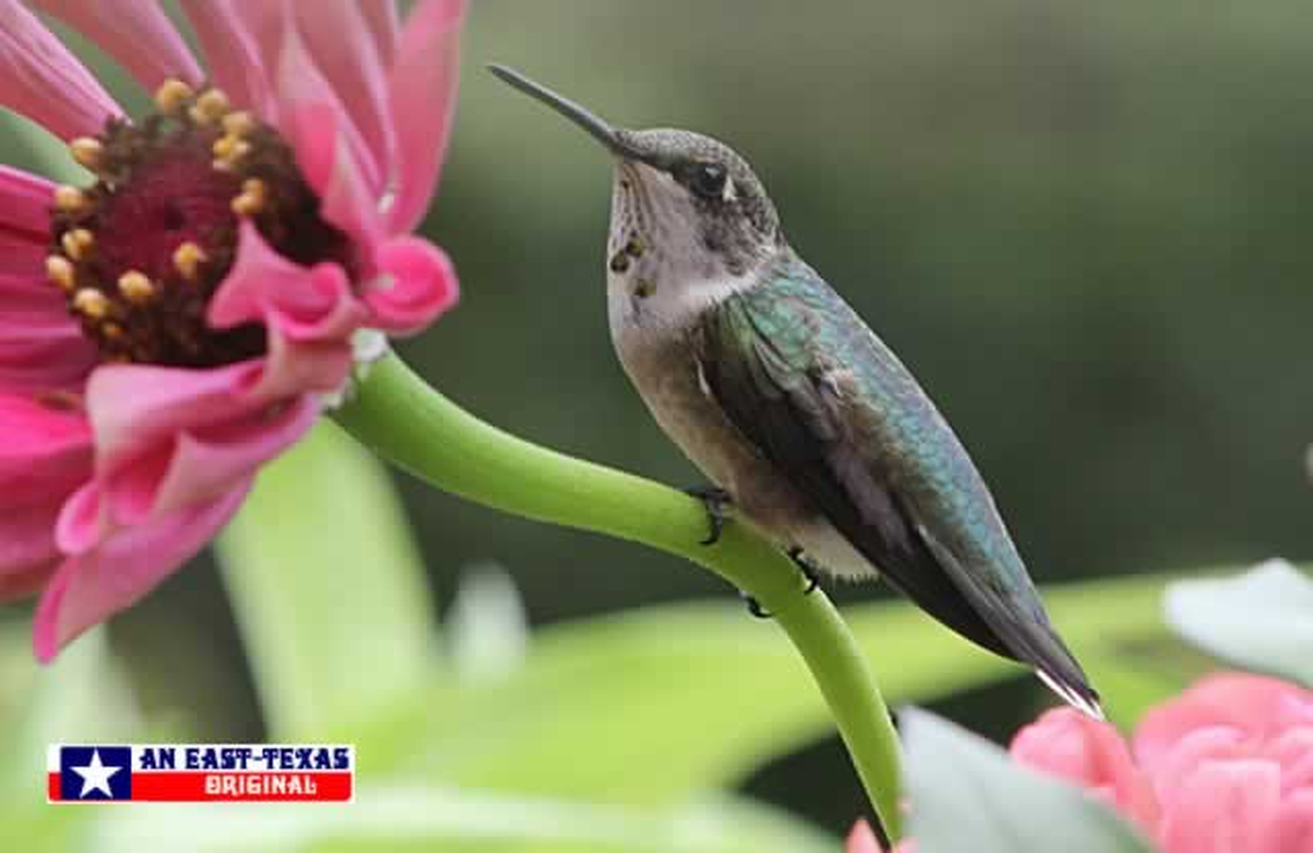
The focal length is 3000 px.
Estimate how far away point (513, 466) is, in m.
0.255
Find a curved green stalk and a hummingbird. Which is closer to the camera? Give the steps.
Curved green stalk: pixel (632, 519), depth ~ 25.5 cm
Hummingbird: pixel (799, 398), depth ~ 31.1 cm
Comparison: 25.5 < 31.1
Closer to the camera: curved green stalk
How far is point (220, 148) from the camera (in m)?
0.268
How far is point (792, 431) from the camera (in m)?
0.307
